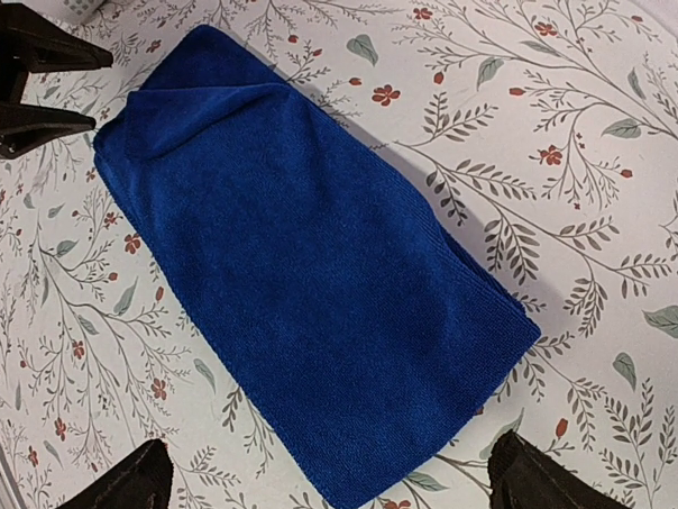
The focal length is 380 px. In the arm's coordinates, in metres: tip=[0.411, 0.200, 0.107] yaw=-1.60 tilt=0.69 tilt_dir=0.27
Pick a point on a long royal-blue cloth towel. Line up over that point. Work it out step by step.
Long royal-blue cloth towel: at (360, 328)
Where the gripper would land: (375, 409)
Offset right in the picture ≈ -0.006 m
Offset up in the picture ≈ 0.042 m
Picture right, in the arm's axes = (cos(yaw), sin(yaw)) = (cos(-1.60), sin(-1.60)) = (-0.029, -1.000)
Picture up, in the arm's axes = (-sin(yaw), cos(yaw)) = (1.000, -0.029)
Move = offset right × picture right + offset up × picture up = -0.006 × (-0.029, -1.000) + 0.042 × (1.000, -0.029) = (0.042, 0.005) m
Target = tip + move = (0.411, 0.200) + (0.042, 0.005) = (0.453, 0.205) m
Length of the move = √(0.042² + 0.005²) = 0.042 m
Already lined up (within 0.02 m)? 0.042 ≥ 0.02, so no
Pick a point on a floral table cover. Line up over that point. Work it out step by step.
Floral table cover: at (530, 115)
Where the gripper would land: (375, 409)
Offset right in the picture ≈ 0.104 m
Offset up in the picture ≈ 0.160 m
Picture right, in the arm's axes = (cos(yaw), sin(yaw)) = (cos(-1.60), sin(-1.60)) = (-0.029, -1.000)
Picture up, in the arm's axes = (-sin(yaw), cos(yaw)) = (1.000, -0.029)
Move = offset right × picture right + offset up × picture up = 0.104 × (-0.029, -1.000) + 0.160 × (1.000, -0.029) = (0.157, -0.109) m
Target = tip + move = (0.411, 0.200) + (0.157, -0.109) = (0.568, 0.091) m
Length of the move = √(0.157² + (-0.109)²) = 0.191 m
Already lined up (within 0.02 m)? 0.191 ≥ 0.02, so no
